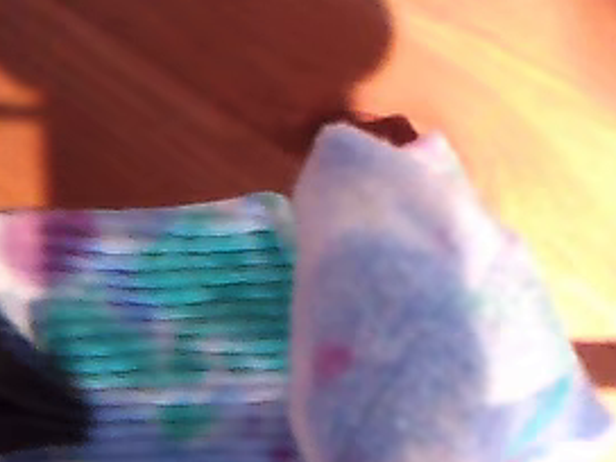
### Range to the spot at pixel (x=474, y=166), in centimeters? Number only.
24.8

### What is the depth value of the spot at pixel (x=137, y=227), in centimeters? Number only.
25.1

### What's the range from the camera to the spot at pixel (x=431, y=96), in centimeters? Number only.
24.9

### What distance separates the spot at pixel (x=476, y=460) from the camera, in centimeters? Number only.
10.7

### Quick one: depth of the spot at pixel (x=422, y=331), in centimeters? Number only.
11.3

